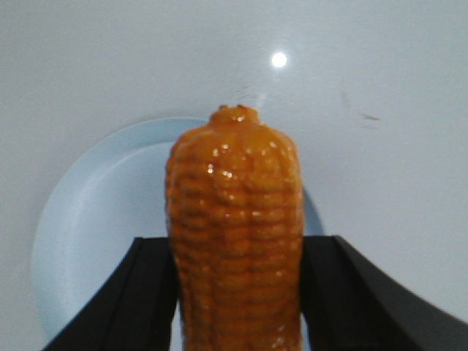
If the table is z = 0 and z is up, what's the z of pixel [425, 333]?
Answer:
6.7 inches
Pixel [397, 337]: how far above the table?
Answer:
6.6 inches
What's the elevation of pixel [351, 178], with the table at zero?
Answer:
0.0 inches
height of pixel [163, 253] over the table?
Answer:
5.6 inches
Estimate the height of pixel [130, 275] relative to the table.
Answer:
5.9 inches
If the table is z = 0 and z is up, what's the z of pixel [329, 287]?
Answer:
5.9 inches
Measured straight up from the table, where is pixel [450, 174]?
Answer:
0.0 inches
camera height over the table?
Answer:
9.6 inches
